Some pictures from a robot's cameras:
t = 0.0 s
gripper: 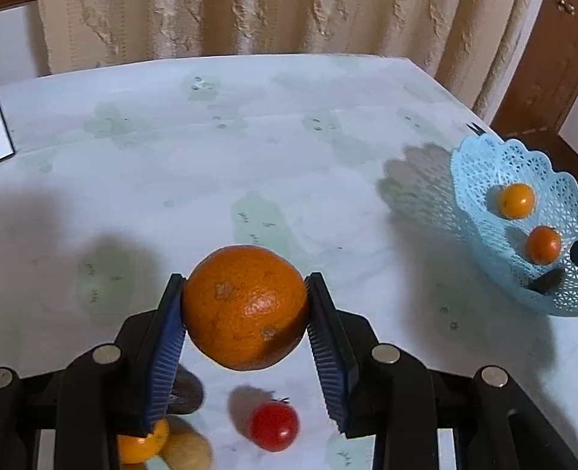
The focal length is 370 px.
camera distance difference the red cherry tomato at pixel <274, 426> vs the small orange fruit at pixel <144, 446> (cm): 2.6
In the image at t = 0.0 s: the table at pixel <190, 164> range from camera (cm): 31.5
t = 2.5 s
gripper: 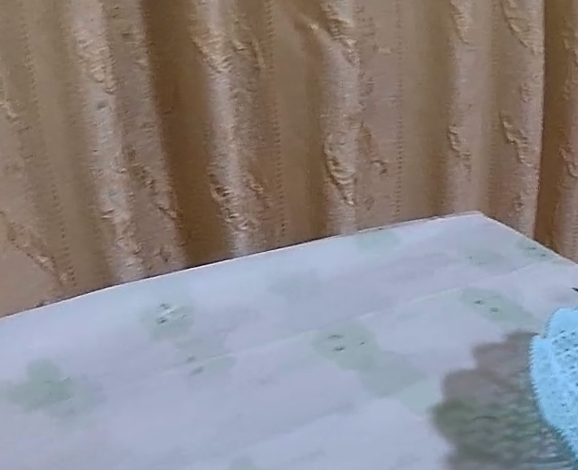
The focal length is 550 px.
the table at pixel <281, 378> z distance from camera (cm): 36.2
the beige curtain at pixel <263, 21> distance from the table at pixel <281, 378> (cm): 50.5
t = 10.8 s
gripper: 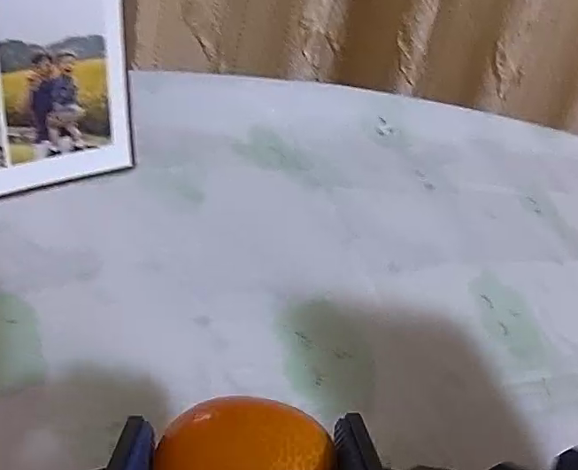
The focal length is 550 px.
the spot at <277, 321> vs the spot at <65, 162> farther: spot at <65, 162>
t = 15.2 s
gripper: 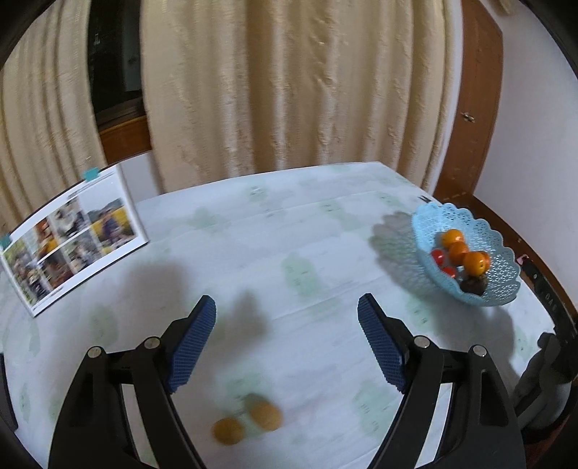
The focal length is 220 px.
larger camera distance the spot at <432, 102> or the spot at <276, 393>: spot at <432, 102>
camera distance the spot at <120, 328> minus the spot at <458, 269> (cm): -7.2
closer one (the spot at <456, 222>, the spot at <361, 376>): spot at <361, 376>
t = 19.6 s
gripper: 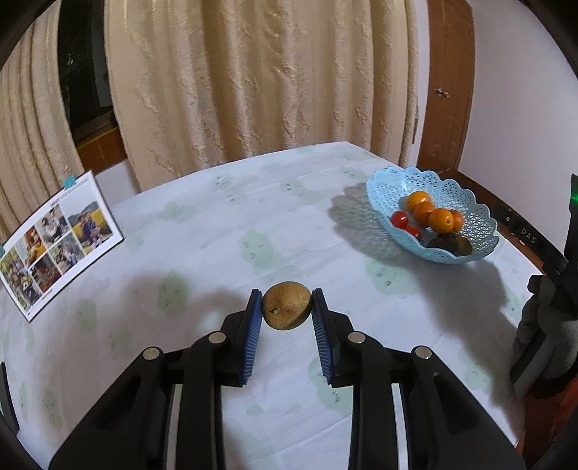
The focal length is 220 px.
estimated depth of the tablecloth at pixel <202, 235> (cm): 31.2
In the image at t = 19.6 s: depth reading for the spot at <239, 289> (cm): 24.0
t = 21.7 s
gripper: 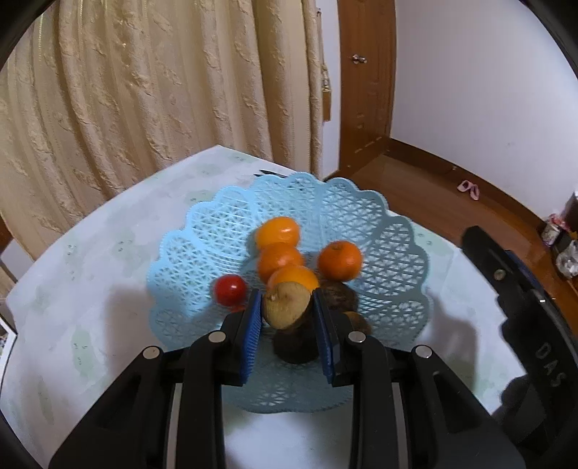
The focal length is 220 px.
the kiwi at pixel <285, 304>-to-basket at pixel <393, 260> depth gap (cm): 5.6
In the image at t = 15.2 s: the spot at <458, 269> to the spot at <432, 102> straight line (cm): 80.9
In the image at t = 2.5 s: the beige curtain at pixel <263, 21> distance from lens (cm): 69.0
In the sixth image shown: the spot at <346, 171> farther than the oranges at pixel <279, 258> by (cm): 146.9
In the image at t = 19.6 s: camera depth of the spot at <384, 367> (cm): 5.8
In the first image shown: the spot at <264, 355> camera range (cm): 10.2
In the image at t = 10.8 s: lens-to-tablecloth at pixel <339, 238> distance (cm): 32.7
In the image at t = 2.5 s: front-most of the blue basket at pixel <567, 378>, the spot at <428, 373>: blue basket at pixel <567, 378>
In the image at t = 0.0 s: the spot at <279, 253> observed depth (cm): 27.5
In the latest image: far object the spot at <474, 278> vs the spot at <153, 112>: spot at <153, 112>
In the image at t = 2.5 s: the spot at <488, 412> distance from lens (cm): 31.6
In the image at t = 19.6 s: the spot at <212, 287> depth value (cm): 24.3
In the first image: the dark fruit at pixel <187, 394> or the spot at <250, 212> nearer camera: dark fruit at pixel <187, 394>
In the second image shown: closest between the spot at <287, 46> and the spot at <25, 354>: spot at <25, 354>
